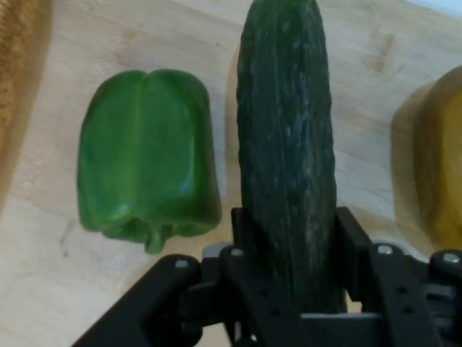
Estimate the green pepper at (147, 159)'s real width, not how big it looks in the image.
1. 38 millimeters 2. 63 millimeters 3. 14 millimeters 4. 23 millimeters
2
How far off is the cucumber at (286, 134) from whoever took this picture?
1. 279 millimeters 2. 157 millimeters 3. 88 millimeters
2
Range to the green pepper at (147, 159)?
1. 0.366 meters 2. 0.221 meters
2
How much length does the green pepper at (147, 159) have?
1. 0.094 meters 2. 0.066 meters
1
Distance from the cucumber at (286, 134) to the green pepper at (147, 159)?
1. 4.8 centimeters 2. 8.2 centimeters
2
